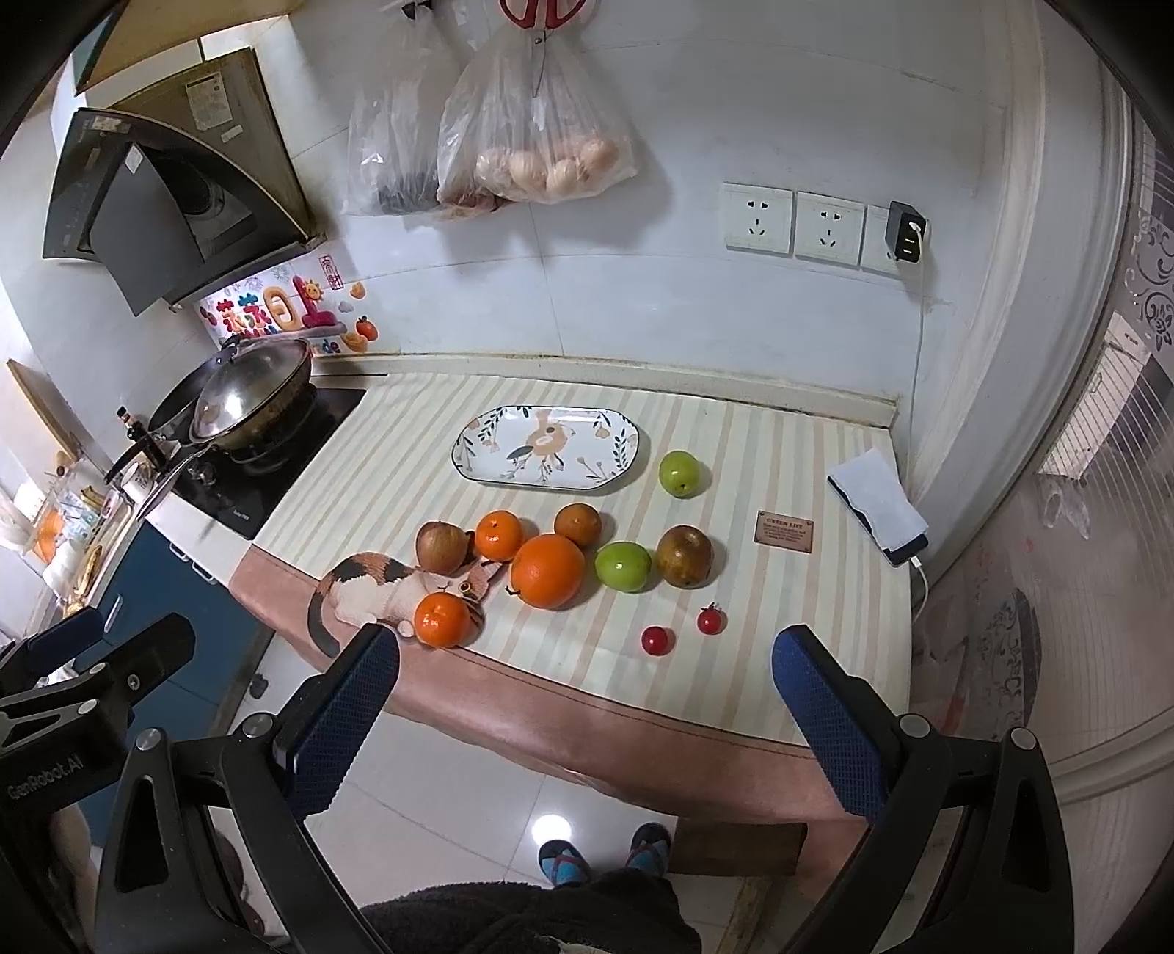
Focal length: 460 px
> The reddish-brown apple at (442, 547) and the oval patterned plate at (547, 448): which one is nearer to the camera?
the reddish-brown apple
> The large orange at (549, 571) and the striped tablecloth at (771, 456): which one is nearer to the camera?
the large orange
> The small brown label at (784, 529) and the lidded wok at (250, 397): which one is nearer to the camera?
the small brown label
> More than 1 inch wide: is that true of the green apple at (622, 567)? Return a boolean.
true
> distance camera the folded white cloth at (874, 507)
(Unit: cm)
49.5 centimeters
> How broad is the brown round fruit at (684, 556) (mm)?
62 millimeters
